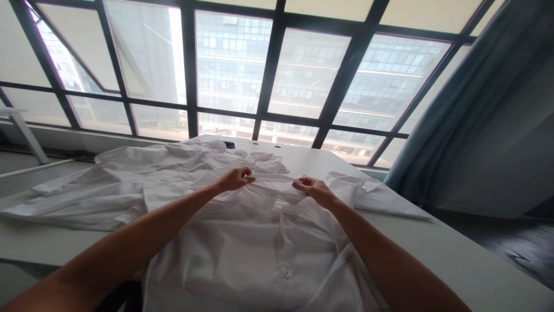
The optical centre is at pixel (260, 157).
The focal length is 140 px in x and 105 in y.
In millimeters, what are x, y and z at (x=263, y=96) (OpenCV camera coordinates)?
(32, -910, 1552)

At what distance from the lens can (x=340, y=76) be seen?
4.840 feet

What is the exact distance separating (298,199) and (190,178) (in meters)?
0.383

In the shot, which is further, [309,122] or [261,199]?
[309,122]

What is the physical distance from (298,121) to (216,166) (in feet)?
4.581

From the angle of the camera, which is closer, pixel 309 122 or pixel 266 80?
pixel 266 80

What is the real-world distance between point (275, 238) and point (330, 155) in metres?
1.180

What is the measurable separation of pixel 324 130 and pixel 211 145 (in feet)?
4.691

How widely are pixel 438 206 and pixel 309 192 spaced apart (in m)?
2.692

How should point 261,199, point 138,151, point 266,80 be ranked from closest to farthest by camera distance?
point 261,199
point 138,151
point 266,80

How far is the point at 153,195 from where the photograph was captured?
37.0 cm

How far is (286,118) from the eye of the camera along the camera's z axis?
168.1cm

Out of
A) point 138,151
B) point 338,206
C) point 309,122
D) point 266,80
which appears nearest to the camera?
point 338,206

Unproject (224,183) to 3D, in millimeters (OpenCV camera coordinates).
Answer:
(-87, 83, 336)

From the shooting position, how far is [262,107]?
160.2 cm

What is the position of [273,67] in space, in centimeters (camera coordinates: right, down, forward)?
(12.7, -120.2, 138.7)

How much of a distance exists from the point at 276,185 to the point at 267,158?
0.342m

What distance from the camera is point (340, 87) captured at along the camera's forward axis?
150.2cm

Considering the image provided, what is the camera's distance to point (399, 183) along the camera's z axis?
174.0cm

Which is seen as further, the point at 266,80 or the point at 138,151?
the point at 266,80

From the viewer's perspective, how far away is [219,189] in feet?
1.064

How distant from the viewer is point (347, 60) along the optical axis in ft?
4.733

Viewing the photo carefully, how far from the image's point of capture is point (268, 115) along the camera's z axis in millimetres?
1666
